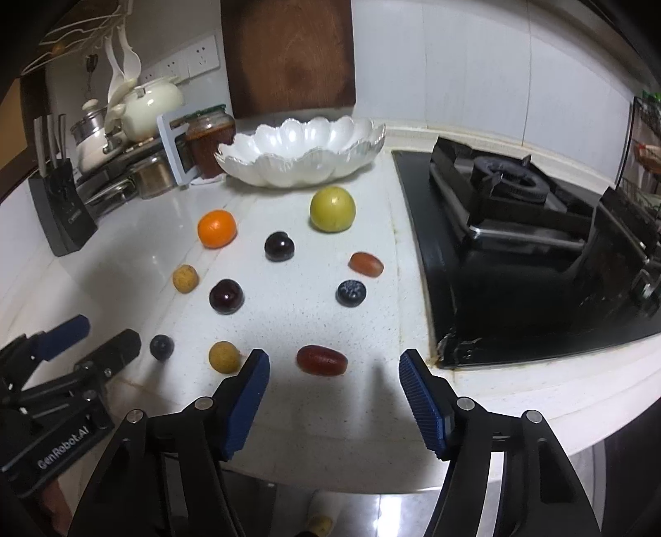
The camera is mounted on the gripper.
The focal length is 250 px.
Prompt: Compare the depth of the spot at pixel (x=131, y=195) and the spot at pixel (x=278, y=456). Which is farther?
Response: spot at pixel (x=131, y=195)

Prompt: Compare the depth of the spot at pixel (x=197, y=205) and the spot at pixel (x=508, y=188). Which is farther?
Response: spot at pixel (x=197, y=205)

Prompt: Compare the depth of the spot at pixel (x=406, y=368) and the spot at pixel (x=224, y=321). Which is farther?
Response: spot at pixel (x=224, y=321)

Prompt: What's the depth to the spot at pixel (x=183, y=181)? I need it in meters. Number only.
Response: 0.403

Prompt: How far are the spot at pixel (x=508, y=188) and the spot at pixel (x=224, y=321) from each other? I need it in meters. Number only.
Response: 0.335

